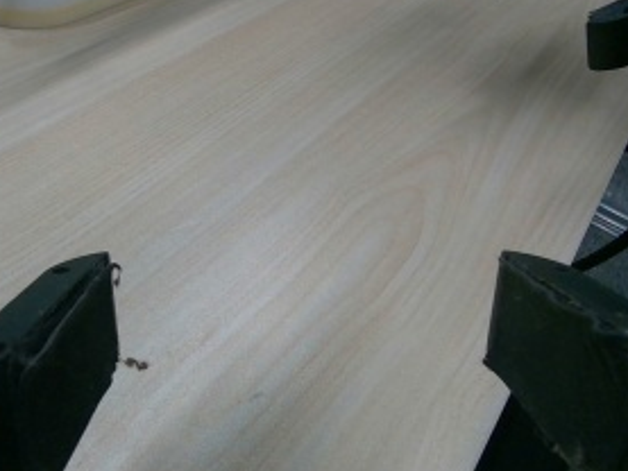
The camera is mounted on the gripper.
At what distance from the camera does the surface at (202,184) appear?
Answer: 18.1 cm
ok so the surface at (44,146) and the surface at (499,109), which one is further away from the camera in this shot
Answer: The surface at (499,109)
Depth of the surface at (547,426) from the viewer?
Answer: 7.9 cm
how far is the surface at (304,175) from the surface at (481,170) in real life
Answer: 7.9 cm
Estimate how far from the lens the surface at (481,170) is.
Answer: 21.8 cm
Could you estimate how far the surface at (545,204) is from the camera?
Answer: 21.2 cm
